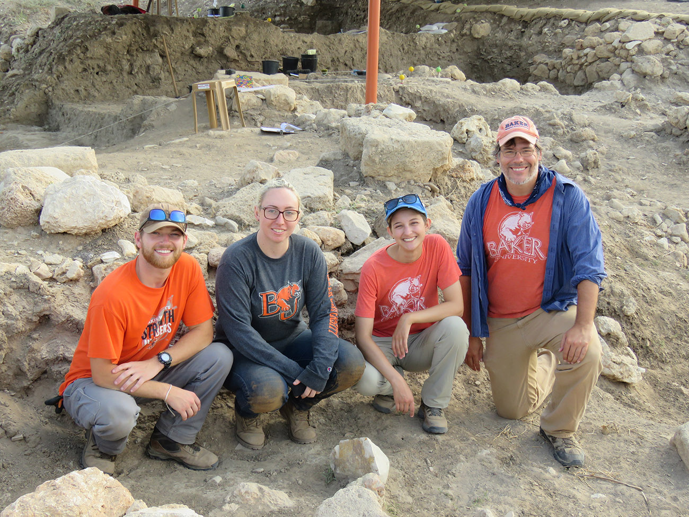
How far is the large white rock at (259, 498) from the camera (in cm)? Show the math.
Edges: (227, 495), (294, 505)
Actual size ≈ 29.8 cm
Apparent size = √((294 - 227)² + (505 - 495)²) = 68 px
Focal length ≈ 560 px
Distance from the camera = focal length · actual size / apparent size = 560 · 29.8 / 68 = 245.4 cm
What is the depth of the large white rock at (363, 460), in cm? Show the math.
Edges: (329, 461), (388, 461)
Actual size ≈ 28.6 cm
Apparent size = 388 - 329 = 59 px
Distance from the camera = focal length · actual size / apparent size = 560 · 28.6 / 59 = 271.5 cm
